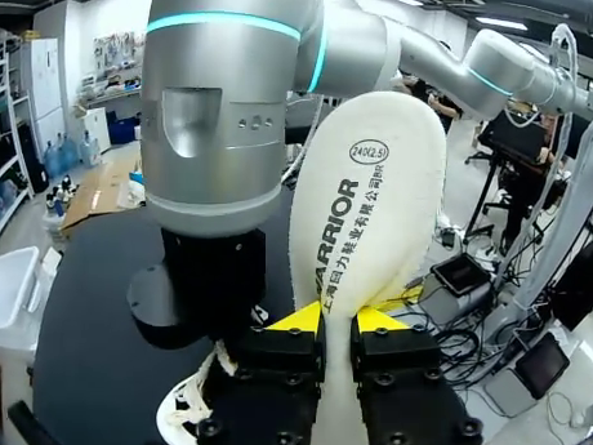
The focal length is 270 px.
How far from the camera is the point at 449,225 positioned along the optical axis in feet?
6.31

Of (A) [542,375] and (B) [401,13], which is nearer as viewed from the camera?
(A) [542,375]

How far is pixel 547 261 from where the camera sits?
62.1 cm

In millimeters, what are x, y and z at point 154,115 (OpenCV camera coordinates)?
(-76, -53, 119)

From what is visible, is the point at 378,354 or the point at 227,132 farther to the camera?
the point at 227,132

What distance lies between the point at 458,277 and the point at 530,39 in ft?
19.23

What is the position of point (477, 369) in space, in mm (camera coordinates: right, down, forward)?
(728, 649, 841)

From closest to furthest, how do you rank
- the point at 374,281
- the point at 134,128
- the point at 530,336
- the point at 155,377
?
the point at 374,281 < the point at 155,377 < the point at 530,336 < the point at 134,128

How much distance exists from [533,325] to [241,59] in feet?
4.36

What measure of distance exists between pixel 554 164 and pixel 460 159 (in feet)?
9.31

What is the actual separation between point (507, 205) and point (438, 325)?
5.276 ft

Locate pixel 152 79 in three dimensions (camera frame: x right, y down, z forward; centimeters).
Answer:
(-7.6, -7.0, 11.1)

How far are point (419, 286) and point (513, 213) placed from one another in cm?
98.0

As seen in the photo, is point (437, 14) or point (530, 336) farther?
point (437, 14)

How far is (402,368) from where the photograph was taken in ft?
0.23

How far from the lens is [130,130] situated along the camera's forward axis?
3319 millimetres

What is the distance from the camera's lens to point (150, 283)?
186 mm

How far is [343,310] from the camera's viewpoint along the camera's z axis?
0.10m

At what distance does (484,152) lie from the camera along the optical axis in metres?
3.05

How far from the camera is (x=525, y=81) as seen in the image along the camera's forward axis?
34.5cm

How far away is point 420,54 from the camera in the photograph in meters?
0.42

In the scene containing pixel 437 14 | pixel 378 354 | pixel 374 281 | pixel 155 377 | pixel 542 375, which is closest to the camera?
pixel 378 354

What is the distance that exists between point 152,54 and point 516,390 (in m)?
1.22
